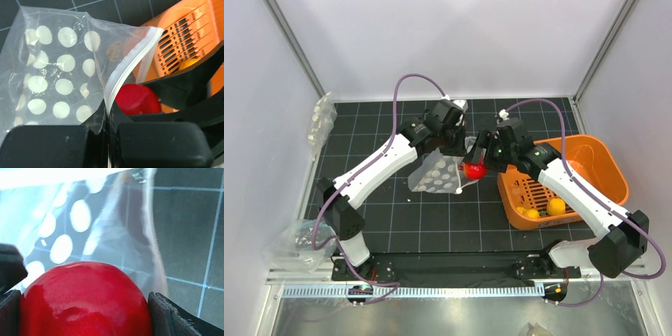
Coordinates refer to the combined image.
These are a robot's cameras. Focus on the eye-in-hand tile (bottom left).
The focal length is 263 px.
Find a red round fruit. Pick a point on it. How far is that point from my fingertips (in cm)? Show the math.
Where the fingertips would meet: pixel (85, 297), depth ≈ 14.9 cm
Red round fruit: pixel (85, 329), depth ≈ 11.2 cm
Forward = object depth − fingertip depth = 11.2 − 14.9 = -3.7 cm
Right of the fingertips ≈ 0.1 cm
Down from the fingertips ≈ 0.9 cm
Distance = √(forward² + right² + down²) = √((-3.7)² + 0.1² + 0.9²) = 3.8 cm
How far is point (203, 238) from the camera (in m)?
0.296
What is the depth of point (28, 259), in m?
0.471
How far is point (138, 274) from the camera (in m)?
0.353
